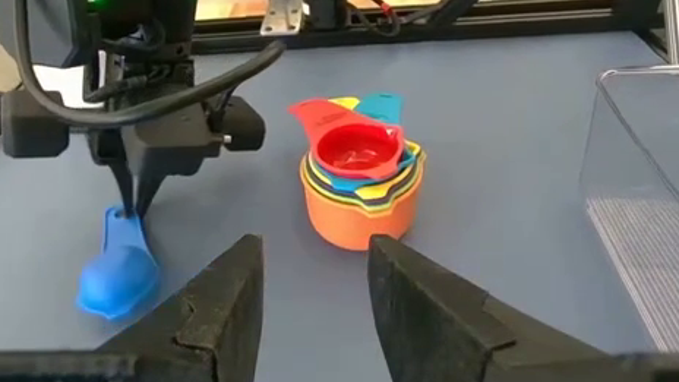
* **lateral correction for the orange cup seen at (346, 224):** right
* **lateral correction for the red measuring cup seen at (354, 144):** right
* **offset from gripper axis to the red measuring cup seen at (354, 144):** right 4.9 centimetres; down 4.5 centimetres
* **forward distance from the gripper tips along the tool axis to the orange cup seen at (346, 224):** 19.4 centimetres
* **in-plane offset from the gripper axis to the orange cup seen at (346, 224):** right 3.8 centimetres; down 8.9 centimetres
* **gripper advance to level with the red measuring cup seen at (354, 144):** 23.9 centimetres
